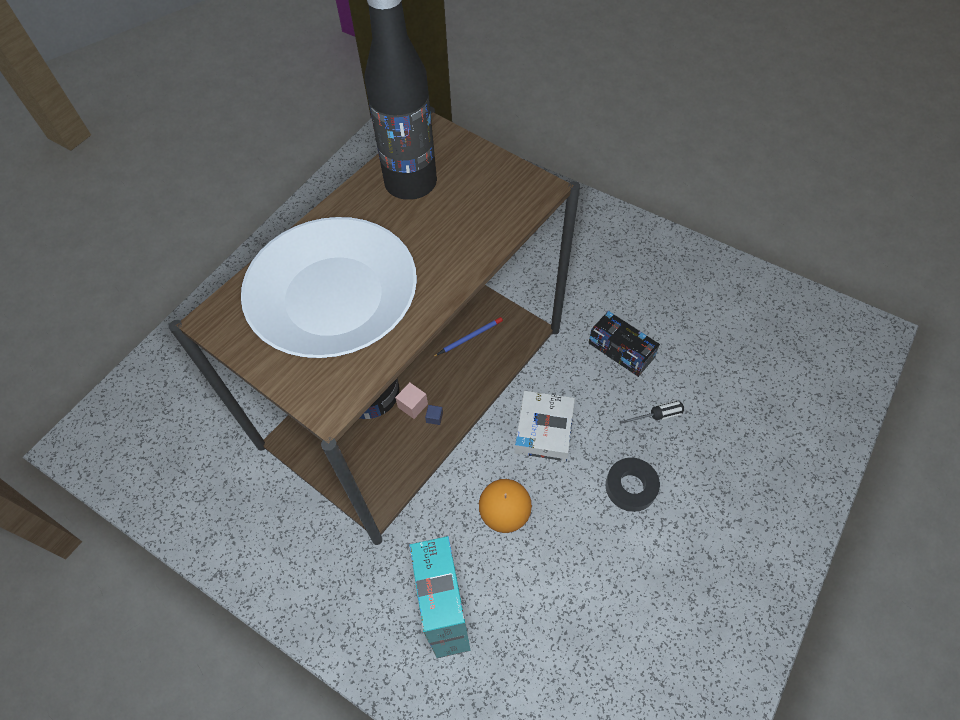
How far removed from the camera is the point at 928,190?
2395 millimetres

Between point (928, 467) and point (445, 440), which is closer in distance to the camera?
point (445, 440)

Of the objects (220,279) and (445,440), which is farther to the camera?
(220,279)

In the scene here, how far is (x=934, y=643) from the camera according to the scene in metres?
1.651

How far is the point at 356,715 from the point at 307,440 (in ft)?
3.189

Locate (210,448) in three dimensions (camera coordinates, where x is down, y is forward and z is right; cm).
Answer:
(12.1, 94.3, -36.7)

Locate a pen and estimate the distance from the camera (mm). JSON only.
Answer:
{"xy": [470, 336], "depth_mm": 1009}

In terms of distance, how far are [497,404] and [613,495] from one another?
203 mm

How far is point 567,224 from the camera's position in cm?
82.2

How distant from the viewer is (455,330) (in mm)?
1023

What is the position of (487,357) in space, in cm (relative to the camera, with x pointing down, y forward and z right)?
(-0.4, 99.8, 1.1)

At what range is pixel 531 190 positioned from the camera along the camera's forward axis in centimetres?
77.3

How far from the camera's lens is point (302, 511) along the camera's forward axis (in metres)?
0.895

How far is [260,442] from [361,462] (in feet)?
0.453

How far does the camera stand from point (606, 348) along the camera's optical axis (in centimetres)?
99.2

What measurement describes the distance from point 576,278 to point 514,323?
13.4 centimetres

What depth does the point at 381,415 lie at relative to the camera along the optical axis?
3.128 ft

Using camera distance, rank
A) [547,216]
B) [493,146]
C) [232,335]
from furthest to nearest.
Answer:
[493,146] → [547,216] → [232,335]
